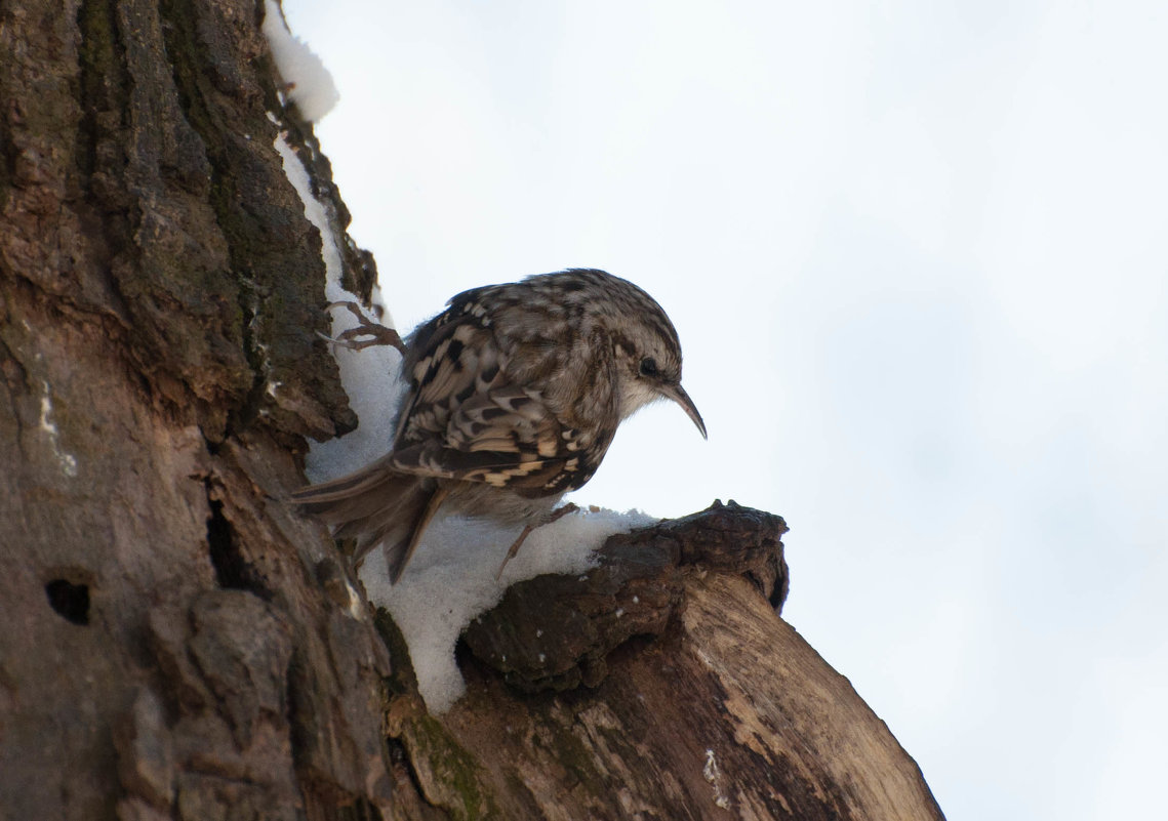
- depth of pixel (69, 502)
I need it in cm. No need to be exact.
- approximately 25 centimetres
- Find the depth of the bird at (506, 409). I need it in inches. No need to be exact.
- approximately 13 inches
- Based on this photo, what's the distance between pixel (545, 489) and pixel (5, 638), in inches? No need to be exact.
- approximately 6 inches
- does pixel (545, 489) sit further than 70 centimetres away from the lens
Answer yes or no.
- no
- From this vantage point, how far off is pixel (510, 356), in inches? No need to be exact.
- approximately 14 inches
